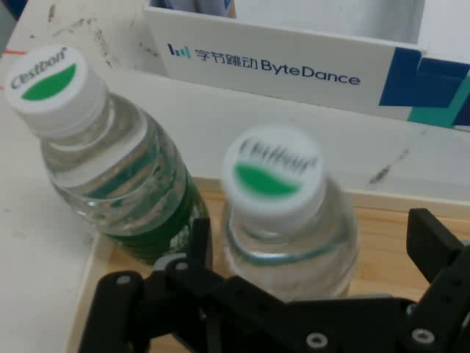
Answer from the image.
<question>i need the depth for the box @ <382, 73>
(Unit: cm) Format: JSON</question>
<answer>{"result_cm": 31.2}</answer>
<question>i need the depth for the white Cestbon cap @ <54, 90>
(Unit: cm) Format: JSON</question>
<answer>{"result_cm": 15.5}</answer>
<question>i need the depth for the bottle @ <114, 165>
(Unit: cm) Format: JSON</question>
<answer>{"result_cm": 18.9}</answer>
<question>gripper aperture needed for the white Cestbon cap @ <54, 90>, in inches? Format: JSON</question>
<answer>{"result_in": 1.1}</answer>
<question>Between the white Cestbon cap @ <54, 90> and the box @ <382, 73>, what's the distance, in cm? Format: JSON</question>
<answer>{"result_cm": 23.2}</answer>
